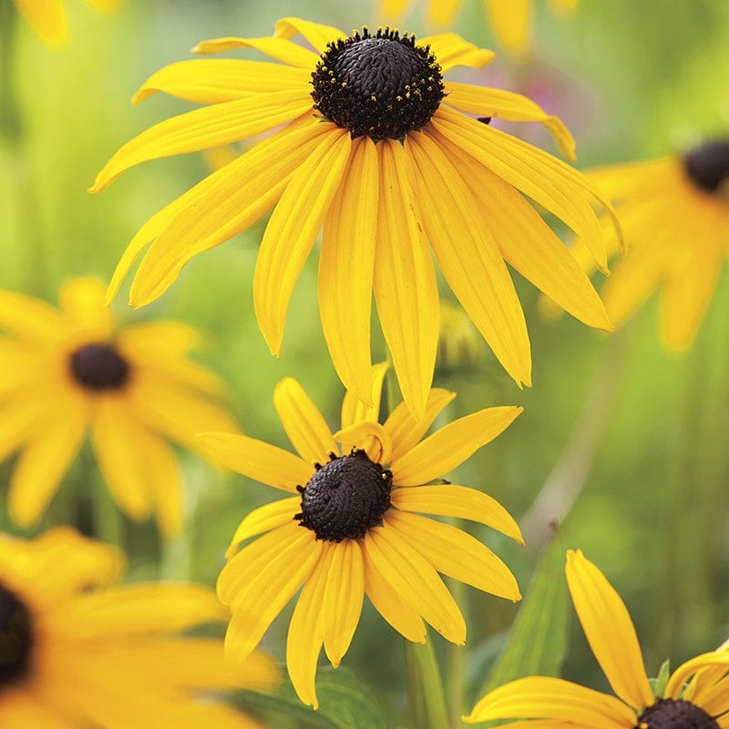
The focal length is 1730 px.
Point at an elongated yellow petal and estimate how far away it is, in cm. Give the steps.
Pixel: (405, 282)
Edge pixels: (388, 139), (421, 415)
Size in pixels = √((421 − 388)² + (415 − 139)²) = 278 px
True size ≈ 3.9 cm
Depth = focal length × true size ÷ size in pixels = 1730 × 3.9 ÷ 278 = 24.3 cm
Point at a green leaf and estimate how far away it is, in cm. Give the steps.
Pixel: (539, 624)
Edge pixels: (520, 677), (560, 539)
Size in pixels = √((560 − 520)² + (677 − 539)²) = 144 px
True size ≈ 2.3 cm
Depth = focal length × true size ÷ size in pixels = 1730 × 2.3 ÷ 144 = 27.6 cm
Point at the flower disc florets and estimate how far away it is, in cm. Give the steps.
Pixel: (377, 84)
Edge pixels: (312, 81), (444, 88)
Size in pixels = √((444 − 312)² + (88 − 81)²) = 132 px
True size ≈ 2.0 cm
Depth = focal length × true size ÷ size in pixels = 1730 × 2.0 ÷ 132 = 26.2 cm
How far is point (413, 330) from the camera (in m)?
0.239
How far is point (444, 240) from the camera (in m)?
0.244
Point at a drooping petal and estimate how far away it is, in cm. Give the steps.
Pixel: (607, 628)
Edge pixels: (570, 549), (643, 706)
Size in pixels = √((643 − 570)² + (706 − 549)²) = 173 px
True size ≈ 2.4 cm
Depth = focal length × true size ÷ size in pixels = 1730 × 2.4 ÷ 173 = 24.0 cm
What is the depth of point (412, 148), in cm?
25.4
